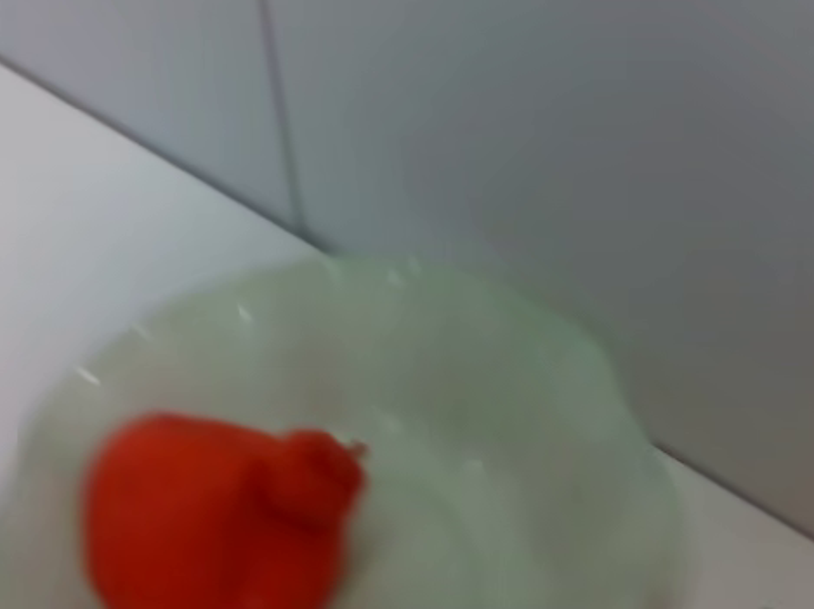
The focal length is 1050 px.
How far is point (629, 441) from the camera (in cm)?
34.5
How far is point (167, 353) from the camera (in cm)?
38.4
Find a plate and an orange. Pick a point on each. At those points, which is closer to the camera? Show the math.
Plate: pixel (479, 384), depth ≈ 39.5 cm
Orange: pixel (221, 514), depth ≈ 31.4 cm
Compare the depths: 31.4 < 39.5
Closer to the camera: orange
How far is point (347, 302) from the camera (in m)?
0.407
